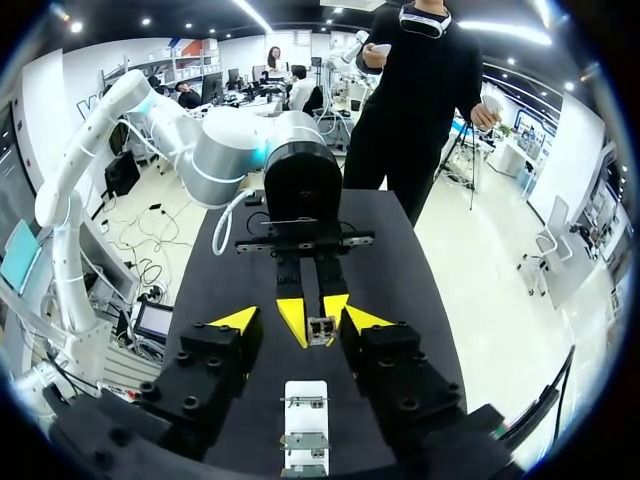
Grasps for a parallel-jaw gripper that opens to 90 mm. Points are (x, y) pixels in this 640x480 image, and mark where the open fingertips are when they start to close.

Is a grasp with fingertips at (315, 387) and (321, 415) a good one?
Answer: Yes

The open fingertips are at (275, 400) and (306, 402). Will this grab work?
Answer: No

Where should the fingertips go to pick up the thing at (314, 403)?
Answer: [[304, 415], [307, 387]]

